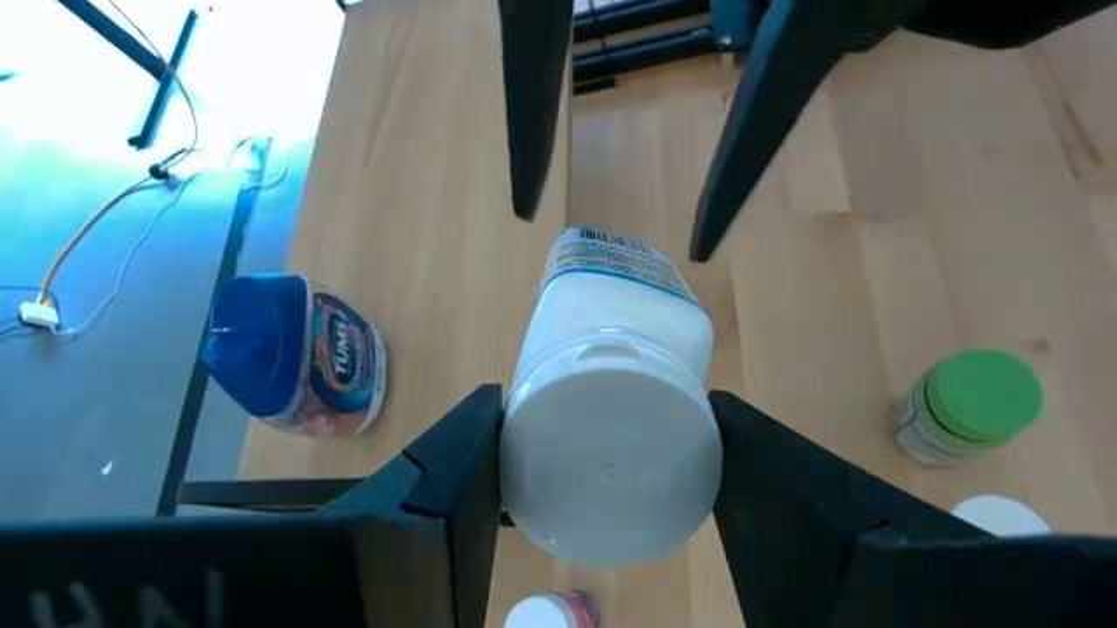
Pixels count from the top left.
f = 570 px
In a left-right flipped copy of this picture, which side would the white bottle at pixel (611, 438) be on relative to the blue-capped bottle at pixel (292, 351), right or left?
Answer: Left.
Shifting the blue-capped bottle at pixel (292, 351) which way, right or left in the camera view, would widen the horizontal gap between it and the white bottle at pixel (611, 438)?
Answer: Left.
